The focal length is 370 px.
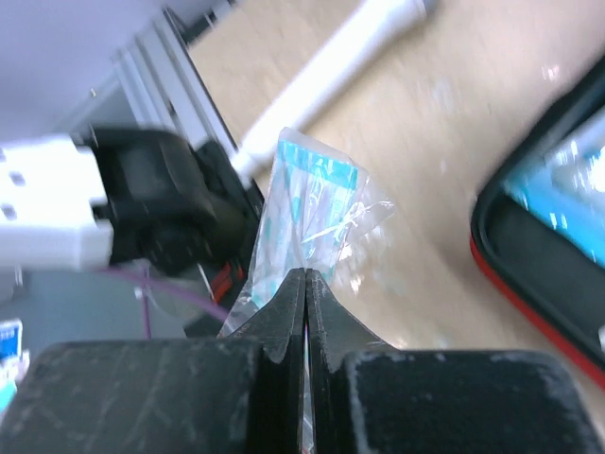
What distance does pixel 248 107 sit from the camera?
374 mm

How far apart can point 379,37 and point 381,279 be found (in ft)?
0.65

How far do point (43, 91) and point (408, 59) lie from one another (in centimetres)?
43.7

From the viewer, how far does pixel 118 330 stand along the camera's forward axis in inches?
15.09

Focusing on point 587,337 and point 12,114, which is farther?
point 12,114

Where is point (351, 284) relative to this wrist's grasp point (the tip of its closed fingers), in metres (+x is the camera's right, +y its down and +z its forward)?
(0.035, 0.024, 0.155)

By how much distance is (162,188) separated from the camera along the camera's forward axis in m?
0.22

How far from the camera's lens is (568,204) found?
237mm

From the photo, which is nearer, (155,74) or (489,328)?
(489,328)

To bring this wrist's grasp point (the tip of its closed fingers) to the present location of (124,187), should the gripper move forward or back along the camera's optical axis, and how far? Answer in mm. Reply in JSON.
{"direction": "forward", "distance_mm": 59}

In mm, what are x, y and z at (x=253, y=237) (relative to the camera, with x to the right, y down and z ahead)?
(-50, 4, 331)

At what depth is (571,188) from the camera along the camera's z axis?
238 millimetres

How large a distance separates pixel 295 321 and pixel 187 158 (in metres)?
0.19

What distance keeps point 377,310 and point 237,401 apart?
0.27 metres

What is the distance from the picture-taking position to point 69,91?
0.47 meters

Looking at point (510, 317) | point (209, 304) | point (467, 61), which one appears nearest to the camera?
point (510, 317)

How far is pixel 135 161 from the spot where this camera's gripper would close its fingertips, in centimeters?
13.7

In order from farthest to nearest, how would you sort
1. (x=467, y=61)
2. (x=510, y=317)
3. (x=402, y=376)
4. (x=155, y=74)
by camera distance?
(x=155, y=74), (x=467, y=61), (x=510, y=317), (x=402, y=376)

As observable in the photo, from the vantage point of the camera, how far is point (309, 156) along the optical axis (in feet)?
0.59

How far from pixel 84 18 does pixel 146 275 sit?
0.970 ft

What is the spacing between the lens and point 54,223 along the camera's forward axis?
0.18m

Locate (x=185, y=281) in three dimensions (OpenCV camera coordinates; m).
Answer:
(-0.120, 0.047, 0.359)

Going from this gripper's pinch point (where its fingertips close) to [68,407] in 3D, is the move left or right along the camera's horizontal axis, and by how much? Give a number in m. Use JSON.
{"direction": "left", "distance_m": 0.019}

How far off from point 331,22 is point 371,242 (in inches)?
8.53

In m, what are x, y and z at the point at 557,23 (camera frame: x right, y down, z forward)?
(0.185, -0.157, 0.276)

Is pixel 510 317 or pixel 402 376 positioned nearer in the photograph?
pixel 402 376

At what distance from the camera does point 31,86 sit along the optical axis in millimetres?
442
